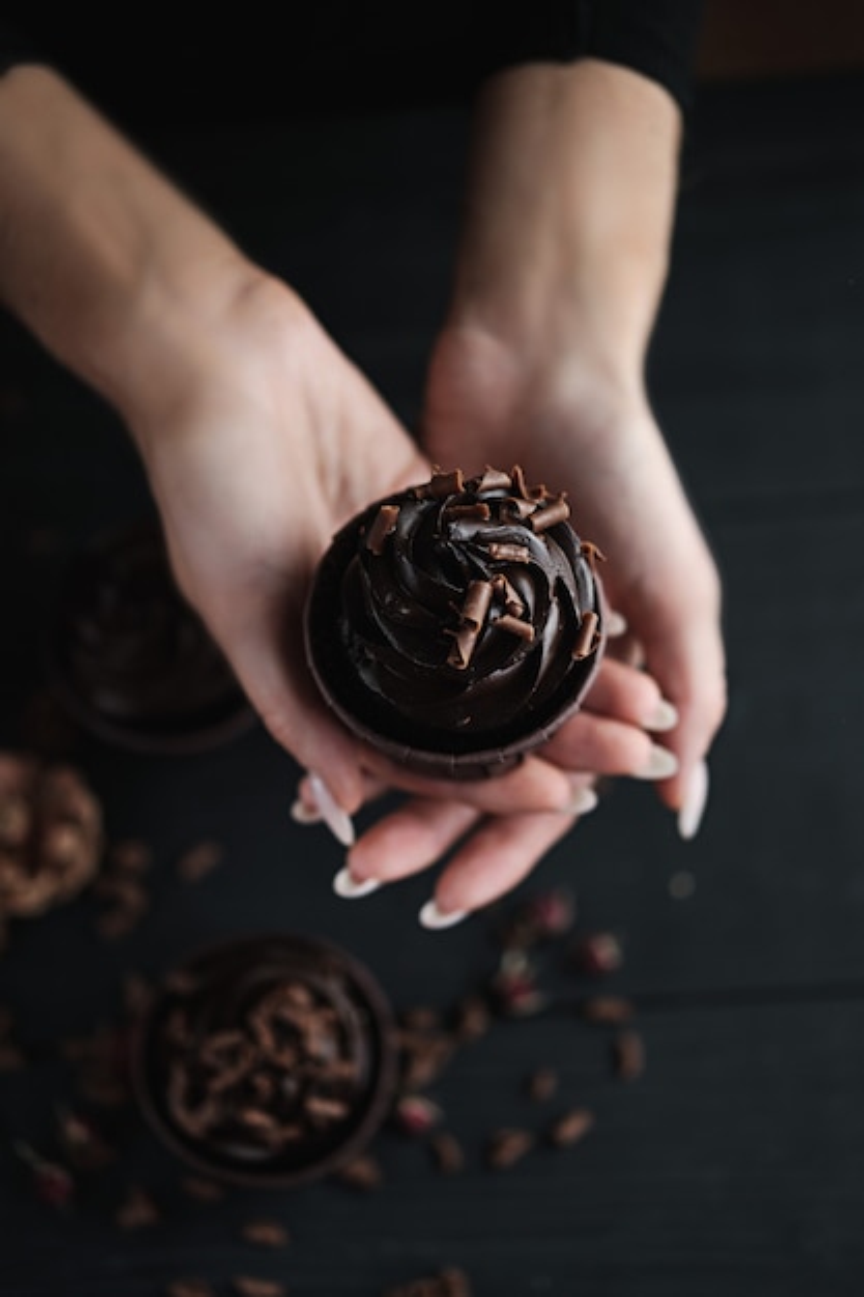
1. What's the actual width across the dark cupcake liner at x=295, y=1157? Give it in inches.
2.9
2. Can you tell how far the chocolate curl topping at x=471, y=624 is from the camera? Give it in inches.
20.0
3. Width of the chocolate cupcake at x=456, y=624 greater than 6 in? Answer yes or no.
No
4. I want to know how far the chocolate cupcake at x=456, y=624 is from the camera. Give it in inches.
20.6
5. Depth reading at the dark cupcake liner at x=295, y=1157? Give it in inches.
26.9
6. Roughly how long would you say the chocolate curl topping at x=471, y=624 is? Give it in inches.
0.8
